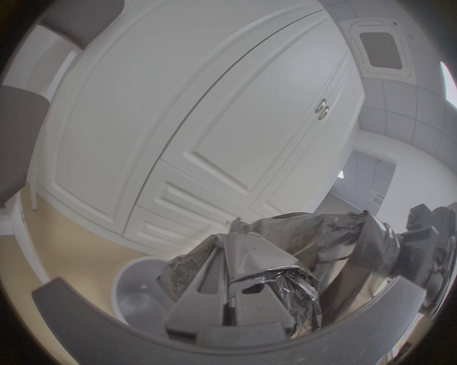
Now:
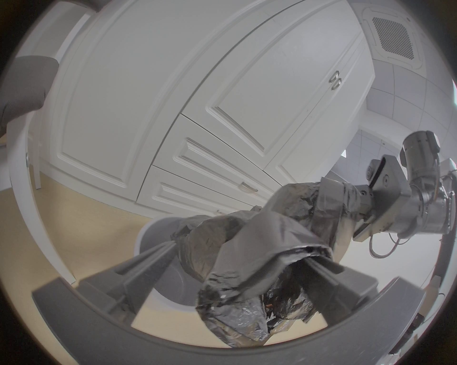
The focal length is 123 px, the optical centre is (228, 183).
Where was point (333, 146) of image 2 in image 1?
[324, 176]
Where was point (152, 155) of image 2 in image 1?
[136, 196]
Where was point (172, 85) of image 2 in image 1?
[151, 132]
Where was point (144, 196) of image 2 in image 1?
[129, 232]
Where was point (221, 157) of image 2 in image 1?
[202, 199]
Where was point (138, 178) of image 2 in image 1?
[123, 215]
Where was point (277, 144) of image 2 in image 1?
[261, 182]
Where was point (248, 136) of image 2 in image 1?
[229, 177]
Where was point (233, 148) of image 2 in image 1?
[214, 190]
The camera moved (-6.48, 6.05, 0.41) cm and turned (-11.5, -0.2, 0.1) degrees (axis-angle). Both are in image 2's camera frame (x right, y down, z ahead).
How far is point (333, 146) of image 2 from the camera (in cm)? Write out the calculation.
Match in image 1: (324, 176)
Lens distortion: too large to triangulate
Estimated depth ≈ 64.0 cm
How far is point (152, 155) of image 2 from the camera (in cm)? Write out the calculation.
Match in image 1: (136, 196)
Lens distortion: too large to triangulate
Estimated depth ≈ 34.0 cm
